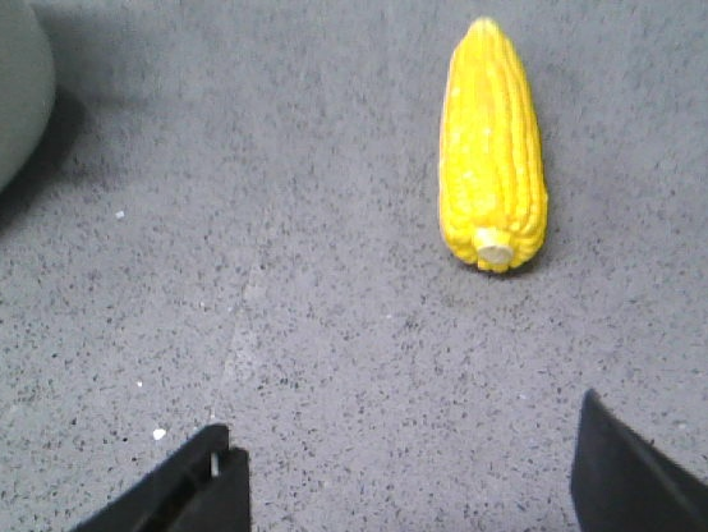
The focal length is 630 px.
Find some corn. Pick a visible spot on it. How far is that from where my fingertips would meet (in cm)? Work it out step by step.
Where the fingertips would meet: pixel (410, 464), depth: about 11.7 cm
Corn: pixel (491, 166), depth: about 28.8 cm
Forward = object depth - fingertip depth = 28.8 - 11.7 = 17.1 cm
Right of the fingertips: about 4.1 cm
Down from the fingertips: about -8.9 cm
Total distance = sqrt(forward^2 + right^2 + down^2) = sqrt(17.1^2 + 4.1^2 + (-8.9)^2) = 19.7 cm
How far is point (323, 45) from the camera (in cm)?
42.2
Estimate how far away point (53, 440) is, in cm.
27.3
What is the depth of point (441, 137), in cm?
32.2
